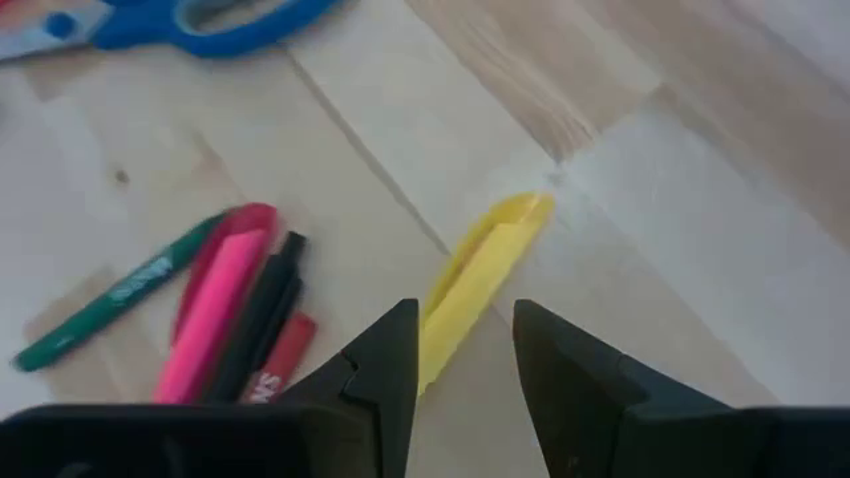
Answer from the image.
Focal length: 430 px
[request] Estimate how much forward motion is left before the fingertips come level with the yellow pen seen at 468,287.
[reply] ~0.017 metres.
